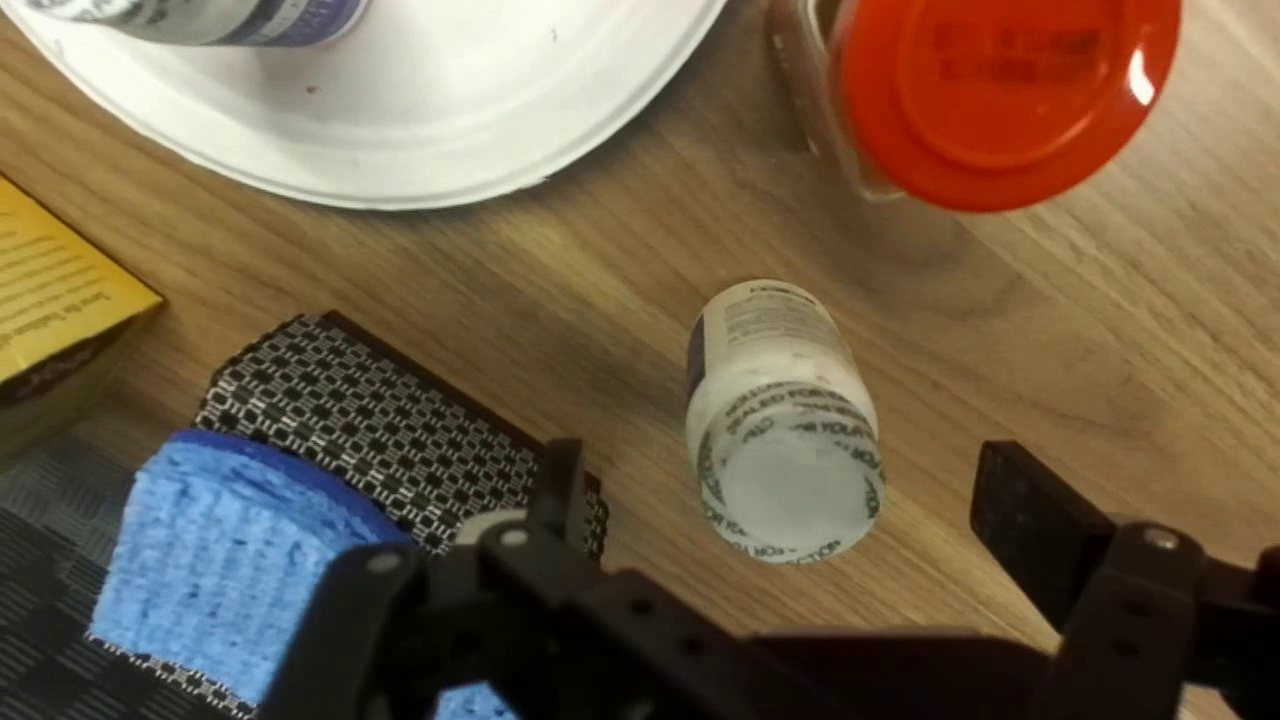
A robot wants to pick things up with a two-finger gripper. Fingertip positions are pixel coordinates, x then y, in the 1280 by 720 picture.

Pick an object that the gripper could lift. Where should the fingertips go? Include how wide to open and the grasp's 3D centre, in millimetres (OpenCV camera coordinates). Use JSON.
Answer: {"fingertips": [[651, 442], [910, 394]], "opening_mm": 65, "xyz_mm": [34, 14, 184]}

